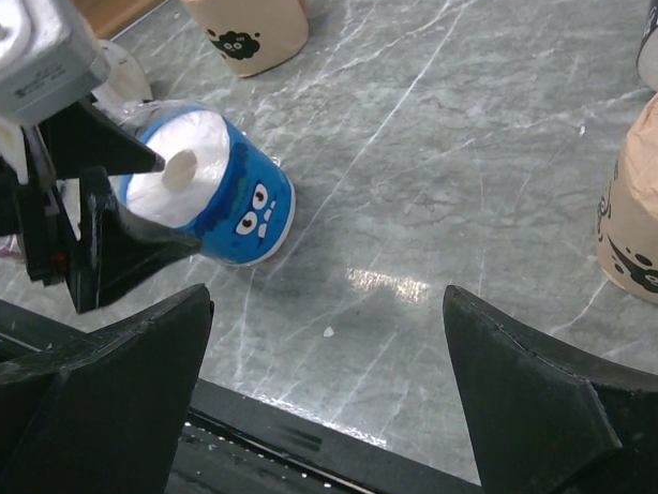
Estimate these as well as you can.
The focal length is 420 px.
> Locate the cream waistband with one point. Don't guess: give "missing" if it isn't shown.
missing
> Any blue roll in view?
yep
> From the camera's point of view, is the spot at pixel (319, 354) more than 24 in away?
nope
